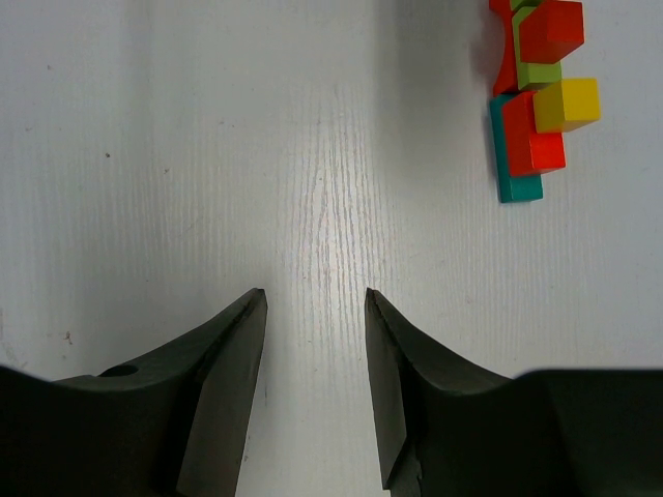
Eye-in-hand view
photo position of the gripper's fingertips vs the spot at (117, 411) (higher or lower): higher
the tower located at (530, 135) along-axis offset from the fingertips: 139 mm
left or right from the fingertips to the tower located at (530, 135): right
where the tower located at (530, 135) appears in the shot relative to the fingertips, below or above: above
